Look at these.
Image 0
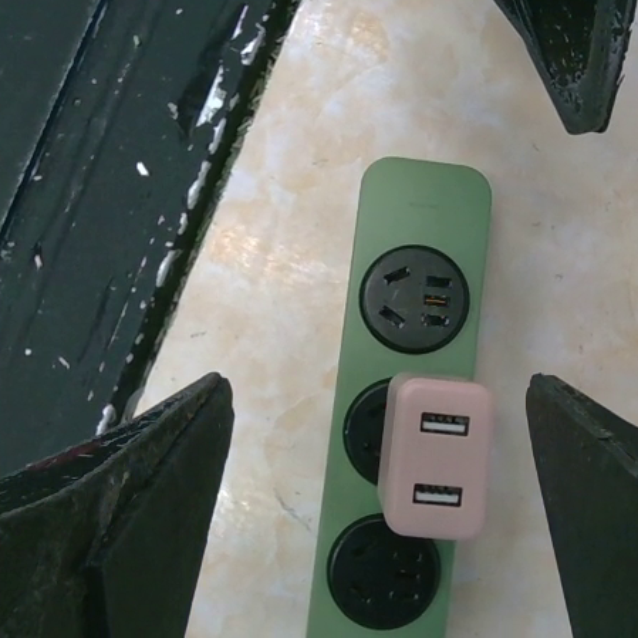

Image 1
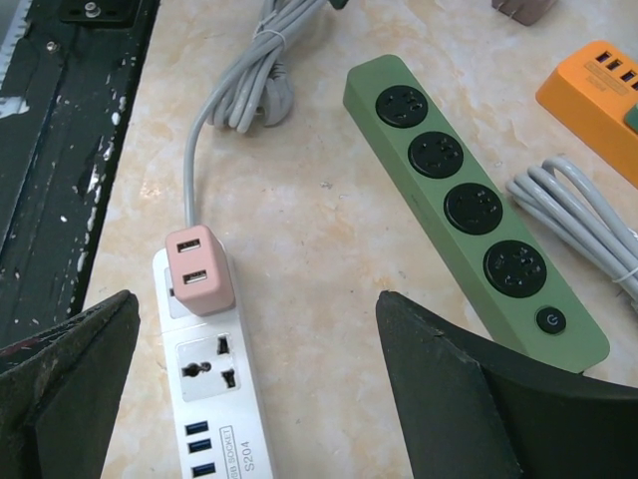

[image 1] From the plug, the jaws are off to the right as seen in the photo.
